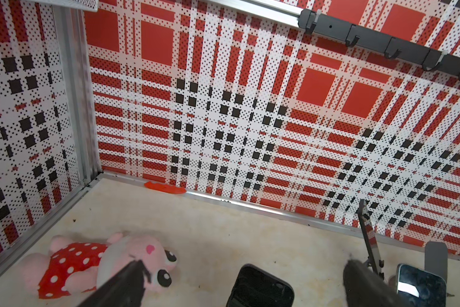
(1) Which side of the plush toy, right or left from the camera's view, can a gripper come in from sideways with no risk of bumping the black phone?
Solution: Left.
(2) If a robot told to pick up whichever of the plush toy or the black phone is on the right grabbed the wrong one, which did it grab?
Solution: The plush toy.
